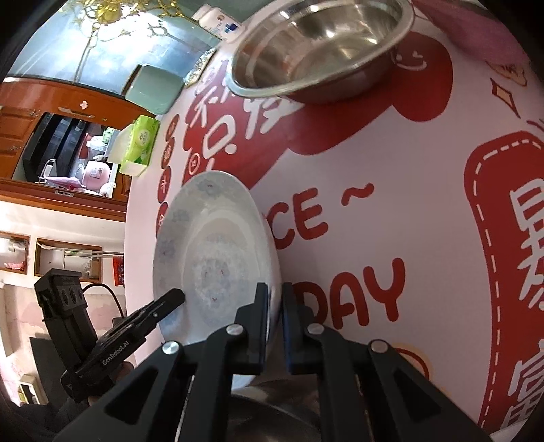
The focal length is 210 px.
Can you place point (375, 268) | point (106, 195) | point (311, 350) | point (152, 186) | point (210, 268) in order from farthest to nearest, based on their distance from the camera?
point (106, 195)
point (152, 186)
point (210, 268)
point (375, 268)
point (311, 350)

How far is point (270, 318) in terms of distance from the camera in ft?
0.32

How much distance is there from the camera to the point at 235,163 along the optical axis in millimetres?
184

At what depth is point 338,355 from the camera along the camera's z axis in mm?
62

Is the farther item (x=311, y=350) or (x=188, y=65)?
(x=188, y=65)

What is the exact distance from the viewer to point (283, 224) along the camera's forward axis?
0.14m

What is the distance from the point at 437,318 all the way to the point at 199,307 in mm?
191

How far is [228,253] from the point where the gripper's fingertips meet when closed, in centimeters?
5.5

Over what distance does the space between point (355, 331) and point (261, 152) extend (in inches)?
5.86

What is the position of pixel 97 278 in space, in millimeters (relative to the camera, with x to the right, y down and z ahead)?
(-1330, 334, 1130)

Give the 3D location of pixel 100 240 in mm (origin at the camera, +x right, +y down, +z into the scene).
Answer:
(-1332, 46, 1196)

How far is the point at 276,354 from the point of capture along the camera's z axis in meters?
0.13

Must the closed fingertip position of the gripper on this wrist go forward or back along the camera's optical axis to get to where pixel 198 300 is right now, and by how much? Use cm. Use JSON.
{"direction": "forward", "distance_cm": 5.5}

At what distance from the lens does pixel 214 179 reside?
0.509 feet

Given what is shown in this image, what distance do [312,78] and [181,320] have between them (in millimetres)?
233

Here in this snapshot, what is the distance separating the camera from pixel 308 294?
0.404ft

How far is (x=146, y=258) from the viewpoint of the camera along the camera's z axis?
1.049ft

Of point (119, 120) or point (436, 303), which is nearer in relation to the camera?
point (436, 303)

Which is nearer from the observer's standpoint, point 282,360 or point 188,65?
point 282,360

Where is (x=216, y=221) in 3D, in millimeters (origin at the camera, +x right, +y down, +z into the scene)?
(-49, -11, 177)

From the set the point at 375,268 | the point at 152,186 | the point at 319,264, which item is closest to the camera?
the point at 375,268

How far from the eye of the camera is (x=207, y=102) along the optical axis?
0.25m

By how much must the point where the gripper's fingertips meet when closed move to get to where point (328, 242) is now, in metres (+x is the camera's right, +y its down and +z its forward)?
(0.032, -0.031, -0.010)

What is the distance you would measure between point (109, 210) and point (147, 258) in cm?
100.2

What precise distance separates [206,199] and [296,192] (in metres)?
0.08

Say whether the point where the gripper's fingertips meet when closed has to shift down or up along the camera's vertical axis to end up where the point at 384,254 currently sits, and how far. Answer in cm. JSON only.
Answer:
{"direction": "up", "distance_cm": 2.6}

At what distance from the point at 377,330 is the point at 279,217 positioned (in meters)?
0.10
